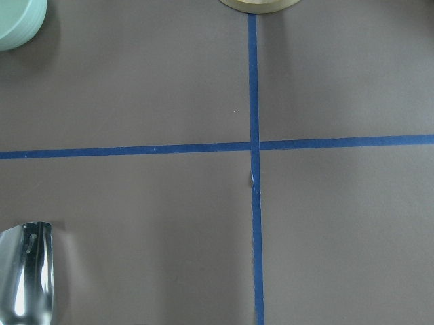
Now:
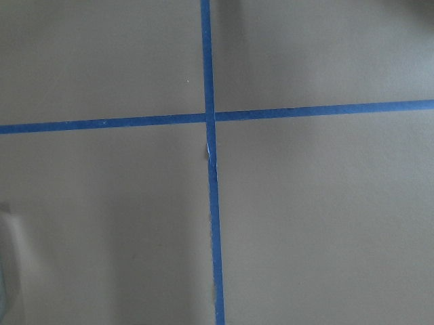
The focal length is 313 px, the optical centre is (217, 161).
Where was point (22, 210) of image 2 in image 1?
[75, 229]
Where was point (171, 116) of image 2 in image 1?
[217, 144]
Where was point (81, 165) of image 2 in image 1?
[132, 188]
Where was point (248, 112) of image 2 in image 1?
[292, 142]
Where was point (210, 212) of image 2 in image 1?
[253, 239]
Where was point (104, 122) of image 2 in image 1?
[155, 149]
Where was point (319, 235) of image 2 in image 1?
[365, 268]
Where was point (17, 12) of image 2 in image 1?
[82, 48]
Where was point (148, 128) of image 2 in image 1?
[195, 155]
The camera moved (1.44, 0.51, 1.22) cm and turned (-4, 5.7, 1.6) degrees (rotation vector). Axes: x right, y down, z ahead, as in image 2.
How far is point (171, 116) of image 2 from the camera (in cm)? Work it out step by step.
Match in image 1: (217, 144)
Lens distortion: small
With the camera's turn undone = (217, 144) rotated by (4, -5.7, -1.6) degrees = (185, 122)
Parallax in x = 185 - 171 = 14 px
Pixels from centre = 185 - 217 = -32 px
Depth = (focal length · move right - pixels from centre · move ahead) / parallax = (313 · 1.44 - (-32) · 1.22) / 14 = (450.72 - (-39.04)) / 14 = 489.76 / 14 = 35.0 cm
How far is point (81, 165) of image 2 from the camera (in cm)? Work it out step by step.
Match in image 1: (132, 188)
Lens distortion: small
With the camera's turn undone = (132, 188) rotated by (4, -5.7, -1.6) degrees = (98, 169)
Parallax in x = 98 - 81 = 17 px
Pixels from centre = 98 - 217 = -119 px
Depth = (focal length · move right - pixels from centre · move ahead) / parallax = (313 · 1.44 - (-119) · 1.22) / 17 = (450.72 - (-145.18)) / 17 = 595.9 / 17 = 35.1 cm
